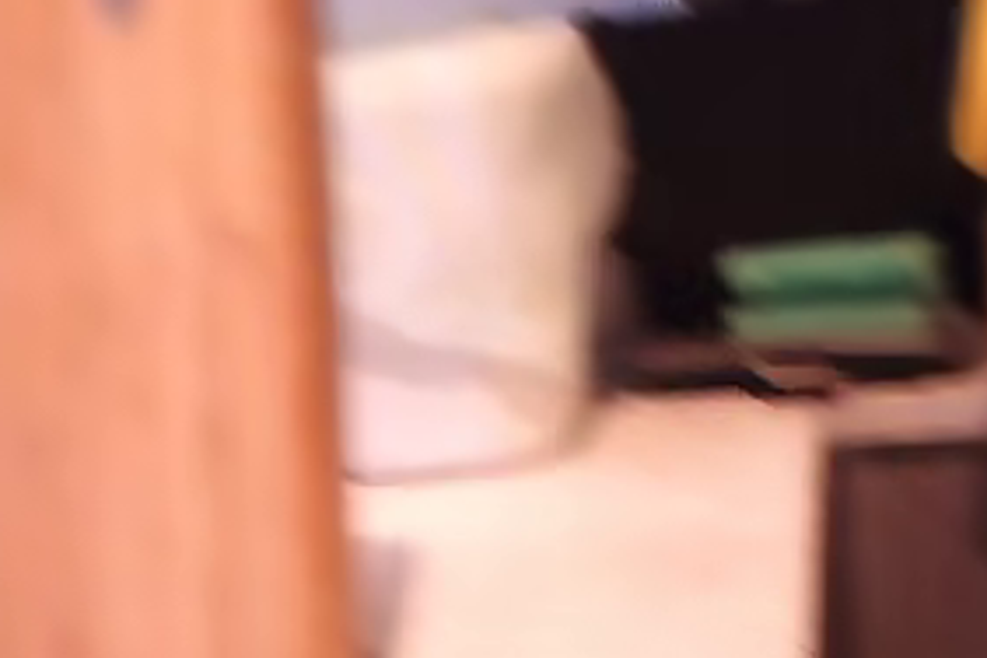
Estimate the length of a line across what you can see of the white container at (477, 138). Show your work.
Physical size ≈ 17.7 cm
Opposite edges: (470, 34), (495, 467)
Apparent size = √((495 − 470)² + (467 − 34)²) = 434 px
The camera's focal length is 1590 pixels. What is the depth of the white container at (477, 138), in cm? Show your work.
Depth = focal length × physical size ÷ apparent size = 1590 × 17.7 ÷ 434 = 64.8 cm
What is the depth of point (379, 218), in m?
0.623
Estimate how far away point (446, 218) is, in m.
0.621
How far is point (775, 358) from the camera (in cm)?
71.9
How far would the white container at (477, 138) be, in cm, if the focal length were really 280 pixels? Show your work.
Depth = focal length × physical size ÷ apparent size = 280 × 17.7 ÷ 434 = 11.4 cm
